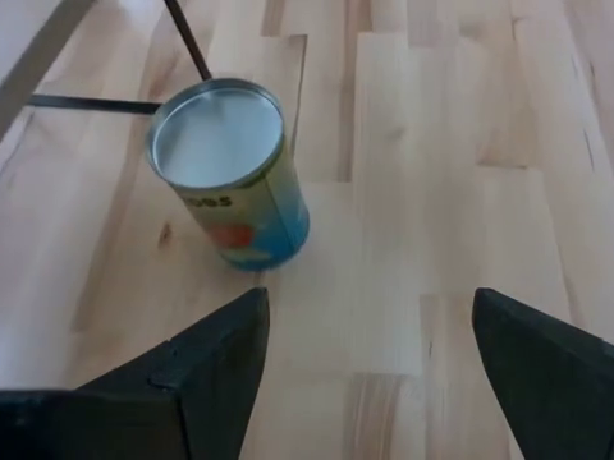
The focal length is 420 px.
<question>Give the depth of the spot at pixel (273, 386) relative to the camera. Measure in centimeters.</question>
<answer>approx. 23.7 centimeters</answer>
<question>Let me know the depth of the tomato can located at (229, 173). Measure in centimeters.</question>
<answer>approx. 19.2 centimeters</answer>
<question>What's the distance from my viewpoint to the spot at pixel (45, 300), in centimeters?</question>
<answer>approx. 28.2 centimeters</answer>
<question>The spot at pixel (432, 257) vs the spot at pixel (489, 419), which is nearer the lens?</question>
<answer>the spot at pixel (489, 419)</answer>
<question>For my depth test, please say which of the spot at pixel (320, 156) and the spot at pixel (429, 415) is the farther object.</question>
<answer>the spot at pixel (320, 156)</answer>
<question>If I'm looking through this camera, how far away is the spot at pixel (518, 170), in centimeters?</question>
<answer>approx. 27.7 centimeters</answer>
